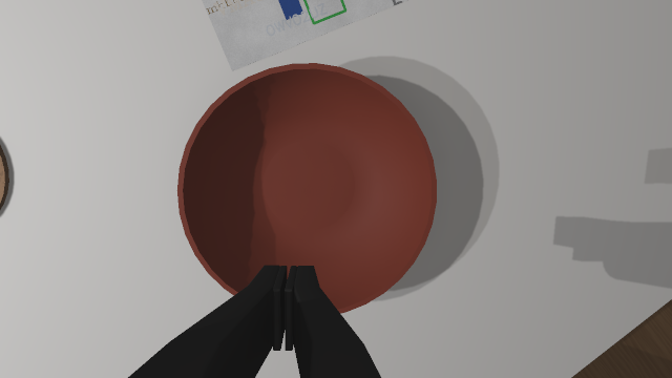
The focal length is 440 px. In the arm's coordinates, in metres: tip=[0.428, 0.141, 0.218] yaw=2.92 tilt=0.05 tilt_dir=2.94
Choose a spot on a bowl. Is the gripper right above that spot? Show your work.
Bowl: pixel (308, 183)
Going straight down, the gripper lands at: (298, 194)
Gap right in the image ≈ 0.006 m
Gap up in the image ≈ 0.008 m
Image right, in the arm's axes = (cos(yaw), sin(yaw)) = (cos(2.92), sin(2.92)) = (-0.976, 0.220)
Image up, in the arm's axes = (-sin(yaw), cos(yaw)) = (-0.220, -0.976)
Move = gap right · image right + gap up · image up = 0.006 · (-0.976, 0.220) + 0.008 · (-0.220, -0.976) = (-0.008, -0.006) m
Goal = tip + move = (0.428, 0.141) + (-0.008, -0.006) = (0.420, 0.135) m
Distance to move = √((-0.008)² + (-0.006)²) = 0.010 m
Lined up (within 0.02 m)? 0.010 < 0.02, so yes
